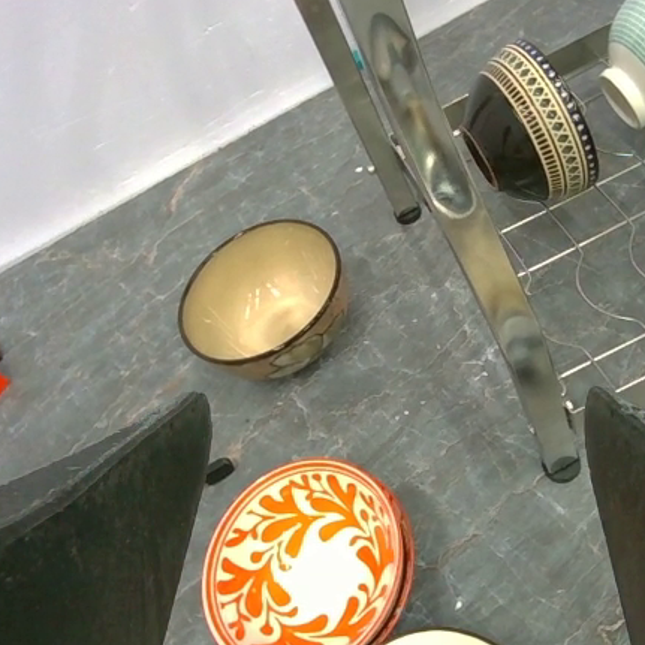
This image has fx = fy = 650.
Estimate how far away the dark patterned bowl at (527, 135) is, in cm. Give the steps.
Actual size ~ 10.0 cm
Edges: (487, 63), (564, 197)
Apparent size = sqrt((564 - 487)**2 + (197 - 63)**2) = 155 px
Depth = focal length * actual size / apparent size = 650 * 10.0 / 155 = 41.9 cm
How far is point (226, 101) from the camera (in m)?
0.70
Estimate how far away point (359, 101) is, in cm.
45.7
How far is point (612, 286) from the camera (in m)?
0.46
